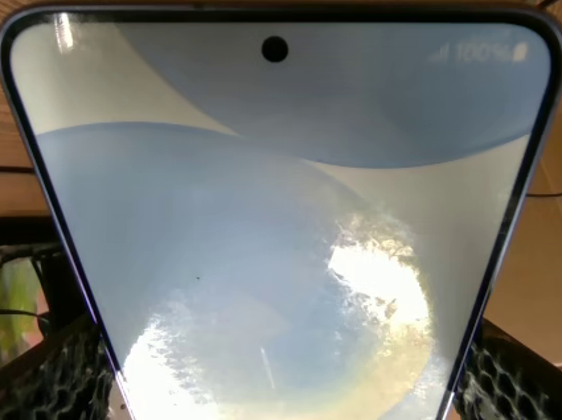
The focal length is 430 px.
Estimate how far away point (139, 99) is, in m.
0.064
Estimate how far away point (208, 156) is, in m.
0.068
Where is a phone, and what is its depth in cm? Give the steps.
Location: (284, 147)
Endpoints: (51, 211), (518, 208)
Apparent size = sqrt((518 - 51)**2 + (211 - 208)**2) = 467 px
Real size ~ 8.0 cm
Distance = focal length * real size / apparent size = 430 * 8.0 / 467 = 7.4 cm
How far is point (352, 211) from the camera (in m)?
0.073
